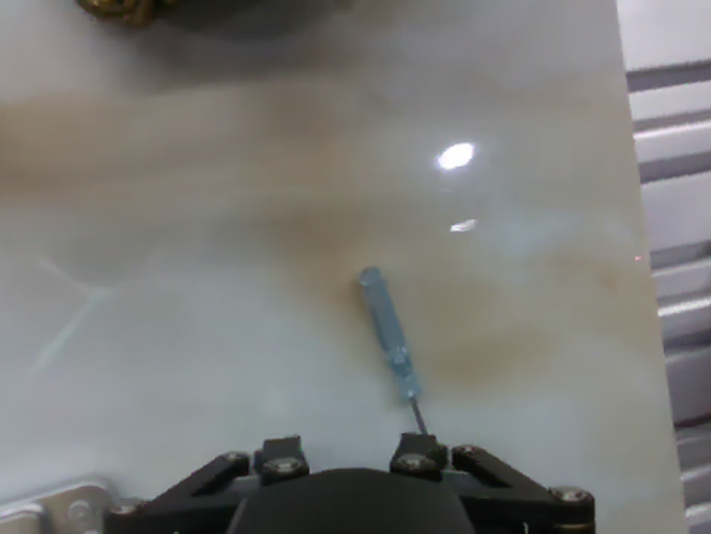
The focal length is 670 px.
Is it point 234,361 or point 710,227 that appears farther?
point 710,227

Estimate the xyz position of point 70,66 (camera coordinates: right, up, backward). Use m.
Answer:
(-0.105, 0.074, -0.248)

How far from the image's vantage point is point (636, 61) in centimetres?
28.9

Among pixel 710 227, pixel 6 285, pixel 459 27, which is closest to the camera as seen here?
pixel 6 285

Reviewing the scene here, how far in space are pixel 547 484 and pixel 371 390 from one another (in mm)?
92

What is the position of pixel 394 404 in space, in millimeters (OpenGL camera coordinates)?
(16, -58, -281)

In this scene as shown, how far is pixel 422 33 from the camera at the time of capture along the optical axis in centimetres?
27.0

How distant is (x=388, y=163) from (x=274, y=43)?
0.065 m

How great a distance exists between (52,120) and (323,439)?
162 millimetres

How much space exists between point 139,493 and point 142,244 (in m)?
0.098

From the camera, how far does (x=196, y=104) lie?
257mm

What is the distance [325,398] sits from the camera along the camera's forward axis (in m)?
0.275

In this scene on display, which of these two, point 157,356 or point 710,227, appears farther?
point 710,227

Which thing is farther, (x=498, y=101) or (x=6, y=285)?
(x=498, y=101)

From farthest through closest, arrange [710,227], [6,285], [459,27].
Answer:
1. [710,227]
2. [459,27]
3. [6,285]

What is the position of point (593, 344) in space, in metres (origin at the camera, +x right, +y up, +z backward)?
(0.105, -0.034, -0.295)

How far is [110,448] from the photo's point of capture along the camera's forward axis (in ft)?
0.859

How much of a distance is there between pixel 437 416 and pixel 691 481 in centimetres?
13.0

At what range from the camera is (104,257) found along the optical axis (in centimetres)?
25.6

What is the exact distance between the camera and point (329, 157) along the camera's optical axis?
26.8 cm

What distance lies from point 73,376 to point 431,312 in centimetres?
14.3

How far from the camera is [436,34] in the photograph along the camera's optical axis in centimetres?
27.1

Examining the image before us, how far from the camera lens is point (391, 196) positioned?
0.274 meters
